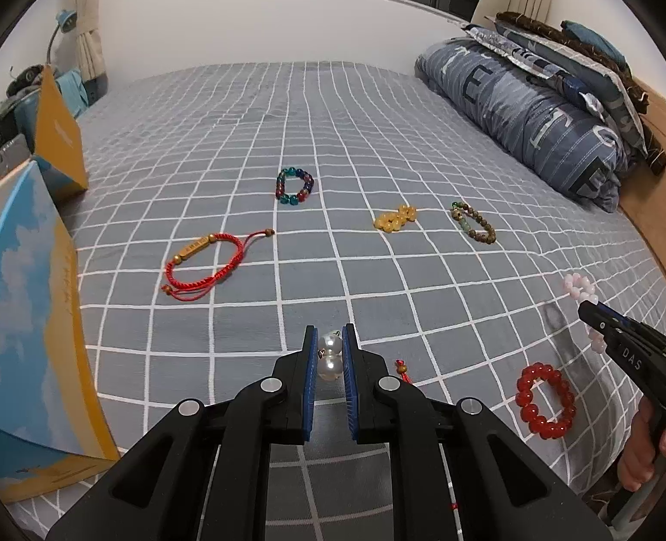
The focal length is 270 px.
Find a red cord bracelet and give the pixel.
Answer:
(202, 264)

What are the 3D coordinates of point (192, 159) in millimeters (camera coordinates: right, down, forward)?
(-211, -168, 334)

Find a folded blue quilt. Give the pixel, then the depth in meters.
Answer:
(524, 114), 0.478 meters

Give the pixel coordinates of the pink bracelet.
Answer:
(580,286)

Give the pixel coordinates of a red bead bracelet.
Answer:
[545, 400]

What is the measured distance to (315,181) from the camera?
1.024ft

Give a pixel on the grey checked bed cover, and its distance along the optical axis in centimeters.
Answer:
(373, 139), 46.0 centimeters

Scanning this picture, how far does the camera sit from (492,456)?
42 mm

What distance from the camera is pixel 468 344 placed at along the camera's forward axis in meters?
0.182

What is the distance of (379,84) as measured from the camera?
2.516ft

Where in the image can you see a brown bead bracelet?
(473, 223)

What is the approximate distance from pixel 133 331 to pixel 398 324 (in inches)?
7.82

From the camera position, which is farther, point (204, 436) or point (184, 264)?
point (184, 264)

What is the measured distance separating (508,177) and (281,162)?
446 millimetres

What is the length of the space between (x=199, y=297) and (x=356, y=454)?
151mm

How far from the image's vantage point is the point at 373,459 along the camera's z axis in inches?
4.84

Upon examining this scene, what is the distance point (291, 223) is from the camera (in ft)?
0.808

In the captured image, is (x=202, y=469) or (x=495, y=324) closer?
(x=202, y=469)

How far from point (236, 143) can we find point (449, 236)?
0.353 metres

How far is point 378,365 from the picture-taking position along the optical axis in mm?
88

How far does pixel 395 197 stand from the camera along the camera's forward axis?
11.98 inches

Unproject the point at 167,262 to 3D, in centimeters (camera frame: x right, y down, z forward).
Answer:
(-14.2, -0.7, 19.6)

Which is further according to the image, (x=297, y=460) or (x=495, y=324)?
(x=495, y=324)
